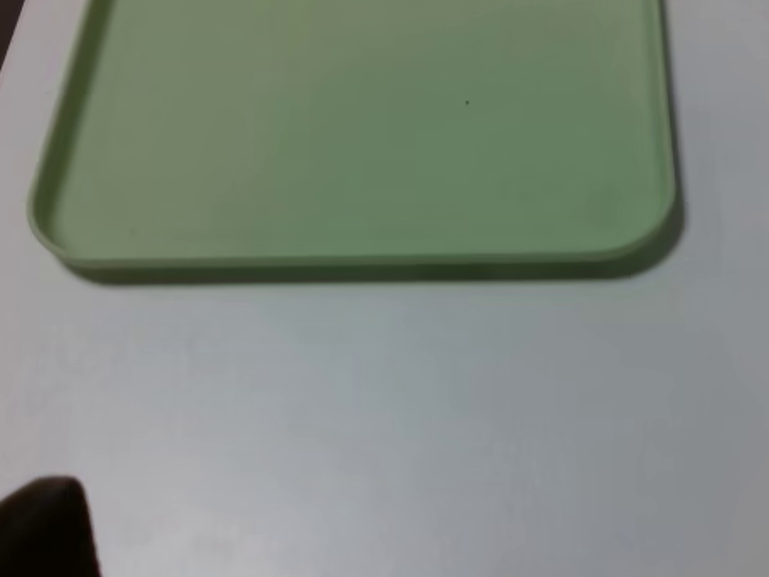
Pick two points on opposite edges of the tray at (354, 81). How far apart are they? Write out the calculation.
Physical size ≈ 24.3 cm
Edge pixels: (68, 80), (667, 80)
Apparent size = 667 - 68 = 599 px
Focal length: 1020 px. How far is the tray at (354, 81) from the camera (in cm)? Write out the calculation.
Distance = focal length × physical size / apparent size = 1020 × 24.3 / 599 = 41.4 cm
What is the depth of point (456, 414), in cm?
35.1
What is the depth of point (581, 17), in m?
0.430
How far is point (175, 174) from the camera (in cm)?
39.9
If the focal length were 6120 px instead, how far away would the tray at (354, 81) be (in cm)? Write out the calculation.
Distance = focal length × physical size / apparent size = 6120 × 24.3 / 599 = 248.3 cm
